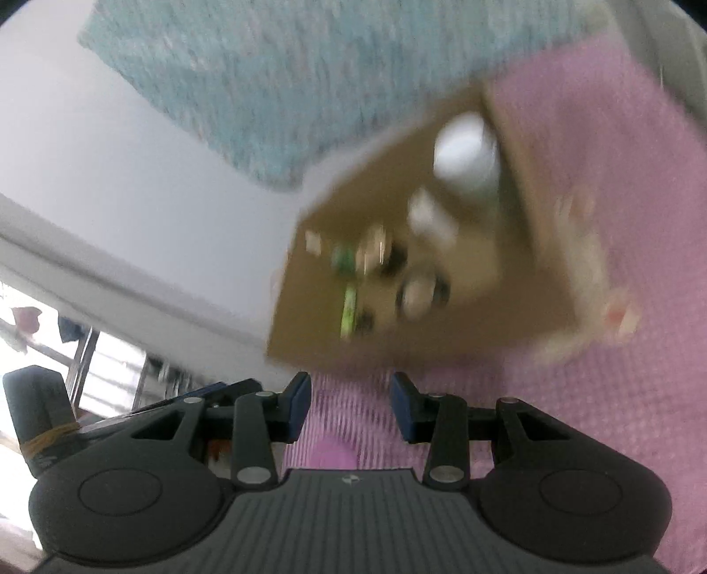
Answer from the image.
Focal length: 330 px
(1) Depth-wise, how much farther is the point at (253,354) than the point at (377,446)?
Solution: 776 mm.
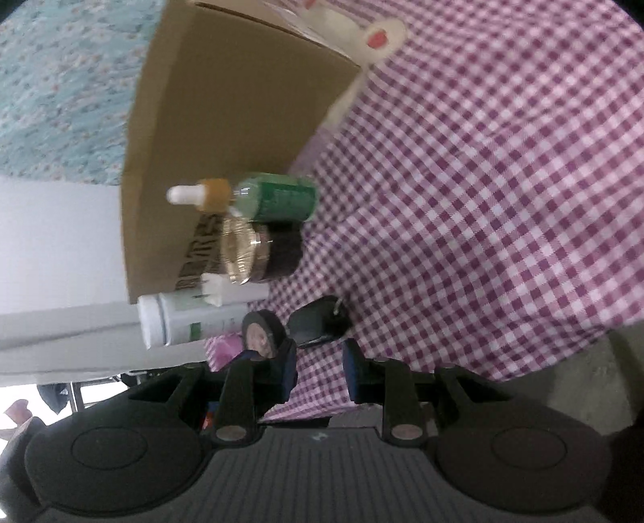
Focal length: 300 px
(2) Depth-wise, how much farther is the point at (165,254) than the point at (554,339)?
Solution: 156 mm.
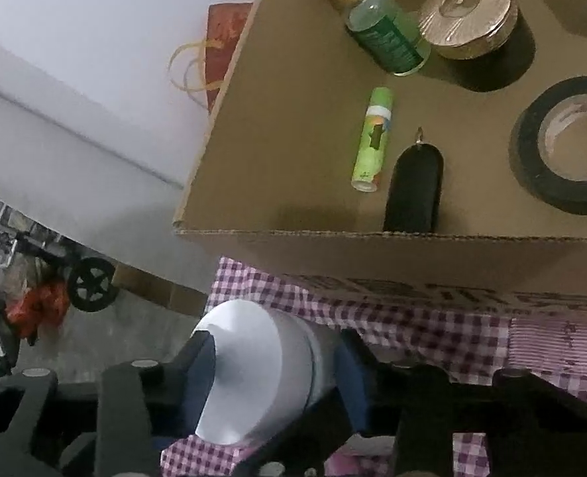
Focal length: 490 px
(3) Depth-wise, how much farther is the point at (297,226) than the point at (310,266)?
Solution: 54 mm.
